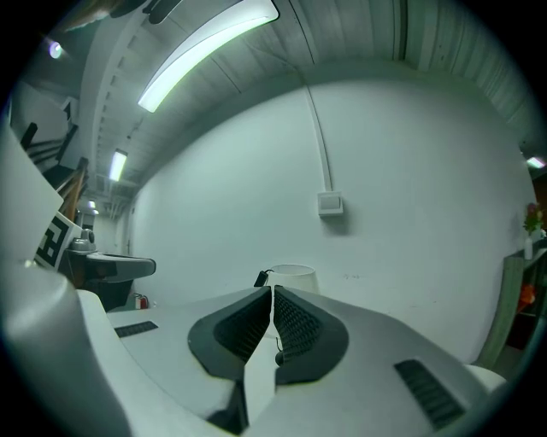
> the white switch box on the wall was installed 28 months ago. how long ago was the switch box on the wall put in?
28 months ago
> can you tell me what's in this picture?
a fisheye view from a gripper with black-tipped jaws facing a plain white wall, with a switch box on the wall, a pale rounded object in front of it and bright lights on the ceiling.
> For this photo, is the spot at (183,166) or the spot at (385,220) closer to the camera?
The spot at (385,220).
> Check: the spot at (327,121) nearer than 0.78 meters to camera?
yes
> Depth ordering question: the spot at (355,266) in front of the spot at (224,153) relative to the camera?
yes
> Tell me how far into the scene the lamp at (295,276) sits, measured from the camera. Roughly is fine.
Its depth is about 0.33 meters.
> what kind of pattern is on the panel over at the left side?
a blocky black and white pattern
